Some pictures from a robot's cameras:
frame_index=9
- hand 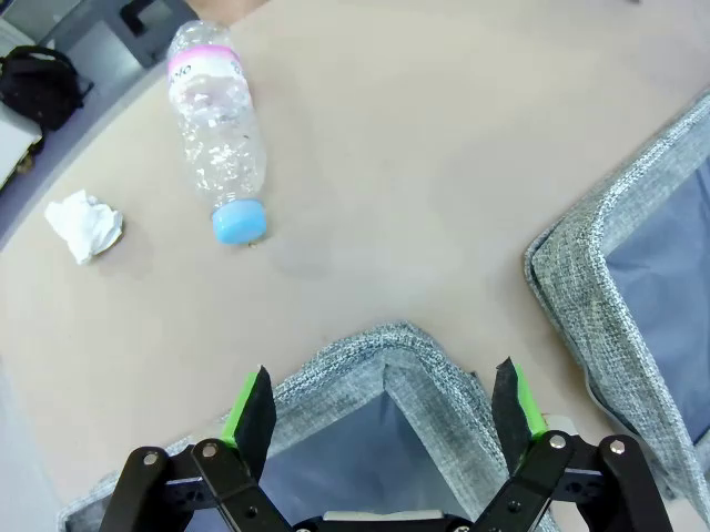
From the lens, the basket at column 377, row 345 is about 16.5 centimeters away.
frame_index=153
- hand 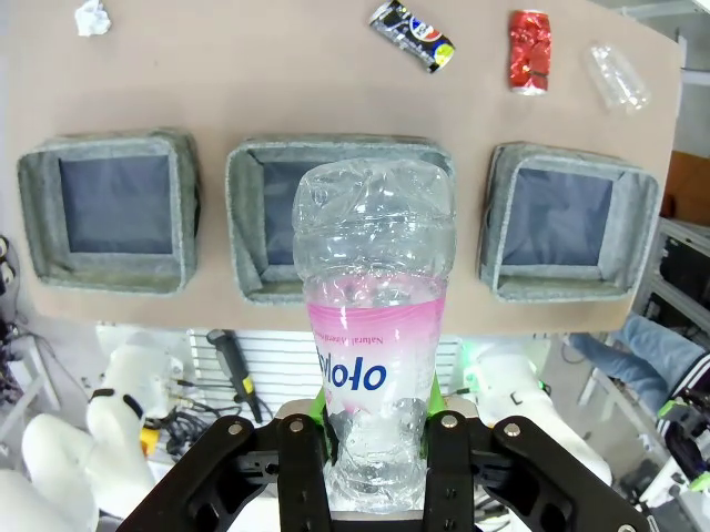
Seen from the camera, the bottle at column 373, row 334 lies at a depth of 10.0 centimeters.
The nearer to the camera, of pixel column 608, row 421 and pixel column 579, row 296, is pixel column 579, row 296.
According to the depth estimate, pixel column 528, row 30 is 44.8 centimeters from the camera.
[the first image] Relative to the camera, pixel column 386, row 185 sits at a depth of 25.0 centimeters.
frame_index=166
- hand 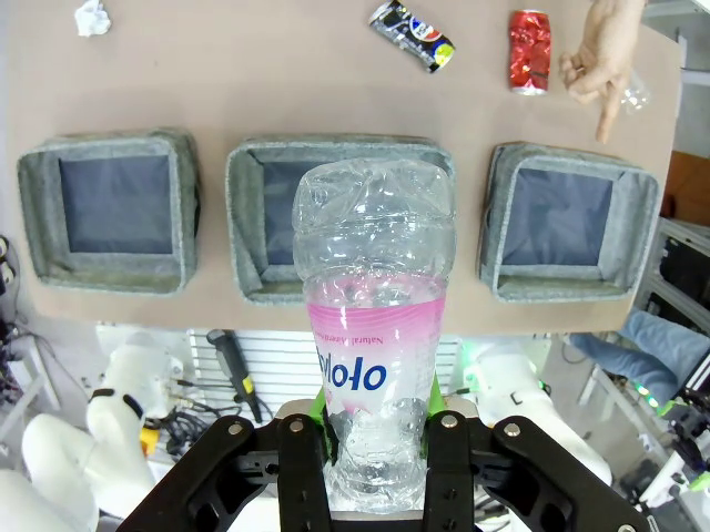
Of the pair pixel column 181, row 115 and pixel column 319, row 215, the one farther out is pixel column 181, row 115.
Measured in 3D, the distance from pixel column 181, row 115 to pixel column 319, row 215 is 51.3 centimeters.
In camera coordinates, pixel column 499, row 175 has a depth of 53.0 centimeters.
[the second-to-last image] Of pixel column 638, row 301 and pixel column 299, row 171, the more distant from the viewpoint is pixel column 638, row 301.
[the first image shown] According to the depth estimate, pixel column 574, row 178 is 22.9 centimeters from the camera.
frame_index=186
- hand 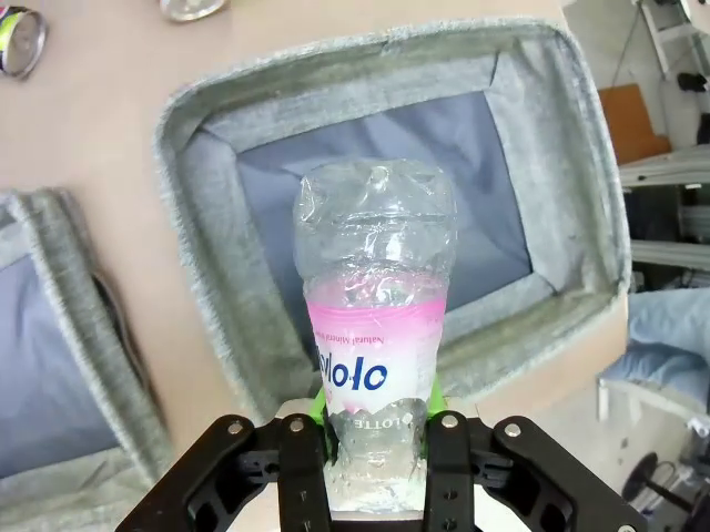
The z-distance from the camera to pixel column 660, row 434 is 189.4 centimeters.
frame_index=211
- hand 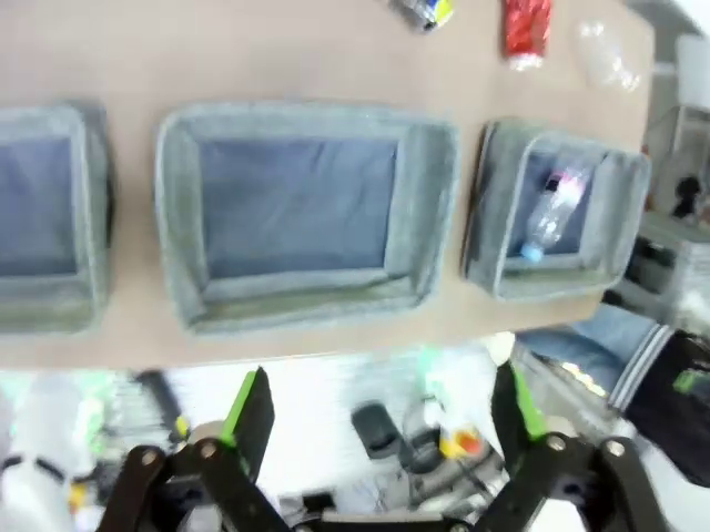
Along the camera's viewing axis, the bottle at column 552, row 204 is 50.1 centimeters out.
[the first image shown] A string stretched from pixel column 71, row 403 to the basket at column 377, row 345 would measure 29.6 centimeters.
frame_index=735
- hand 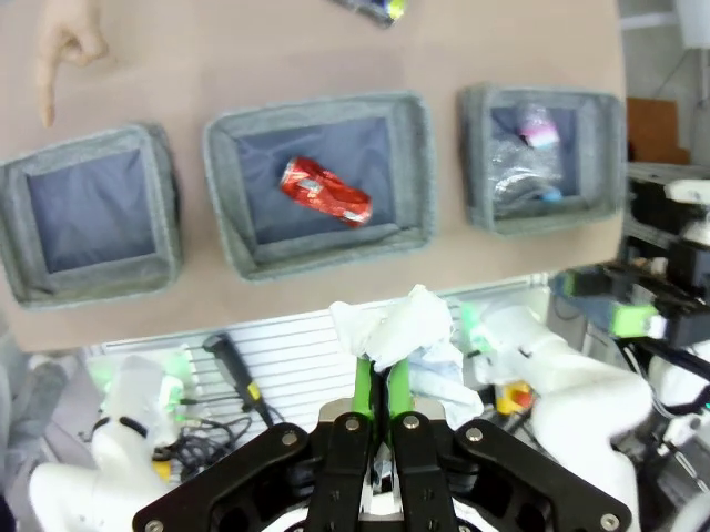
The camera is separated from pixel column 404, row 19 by 50.4 centimeters.
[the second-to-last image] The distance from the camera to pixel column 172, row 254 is 33.9 centimeters.
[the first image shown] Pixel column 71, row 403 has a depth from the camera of 27.8 centimeters.
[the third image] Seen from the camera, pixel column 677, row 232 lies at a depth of 134.5 centimeters.
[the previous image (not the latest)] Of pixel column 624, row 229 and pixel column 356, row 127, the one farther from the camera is pixel column 624, row 229.
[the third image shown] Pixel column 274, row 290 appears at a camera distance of 57.6 centimeters.
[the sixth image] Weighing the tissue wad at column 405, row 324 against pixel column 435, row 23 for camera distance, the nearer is the tissue wad at column 405, row 324.
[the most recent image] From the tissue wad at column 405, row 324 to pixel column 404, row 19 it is 53.9 centimeters.
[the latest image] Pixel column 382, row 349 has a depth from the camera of 12.7 centimeters.
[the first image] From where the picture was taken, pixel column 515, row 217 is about 23.4 centimeters away.
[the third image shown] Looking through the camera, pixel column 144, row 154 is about 51.4 centimeters away.
